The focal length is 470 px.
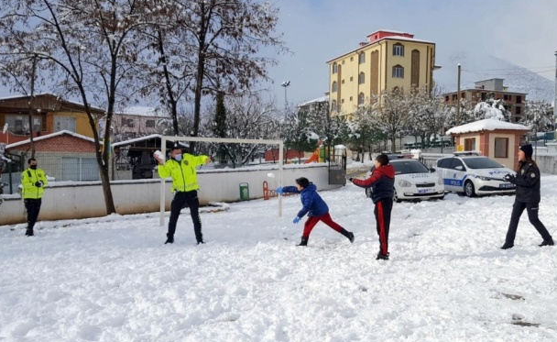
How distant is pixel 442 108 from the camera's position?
159ft

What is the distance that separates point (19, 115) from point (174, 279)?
3614cm

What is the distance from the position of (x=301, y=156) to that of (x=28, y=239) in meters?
38.0

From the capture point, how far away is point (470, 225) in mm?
9922

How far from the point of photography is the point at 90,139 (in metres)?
27.5

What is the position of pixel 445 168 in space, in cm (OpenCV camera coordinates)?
(620, -10, 1728)

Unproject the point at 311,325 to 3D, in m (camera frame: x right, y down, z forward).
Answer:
(0.31, 1.47, 4.44)

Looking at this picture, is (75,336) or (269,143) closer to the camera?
(75,336)

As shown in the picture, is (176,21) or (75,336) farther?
(176,21)

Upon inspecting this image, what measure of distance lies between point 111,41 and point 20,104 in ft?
85.1

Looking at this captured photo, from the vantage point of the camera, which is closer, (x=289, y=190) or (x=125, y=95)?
(x=289, y=190)

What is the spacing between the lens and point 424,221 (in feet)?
36.0

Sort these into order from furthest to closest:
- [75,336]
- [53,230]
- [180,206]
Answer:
[53,230]
[180,206]
[75,336]

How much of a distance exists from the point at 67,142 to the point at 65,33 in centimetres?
1475

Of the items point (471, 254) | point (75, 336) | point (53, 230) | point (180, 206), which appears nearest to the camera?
point (75, 336)

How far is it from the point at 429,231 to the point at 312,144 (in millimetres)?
29459

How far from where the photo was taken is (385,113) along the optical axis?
45870 mm

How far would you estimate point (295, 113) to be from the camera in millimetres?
44580

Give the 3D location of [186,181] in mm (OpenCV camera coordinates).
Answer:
(-1739, 191, 8831)

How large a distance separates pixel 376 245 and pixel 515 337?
4.35 metres

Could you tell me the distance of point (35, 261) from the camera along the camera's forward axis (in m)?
7.70

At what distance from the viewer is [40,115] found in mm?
36701

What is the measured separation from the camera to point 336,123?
42309 mm
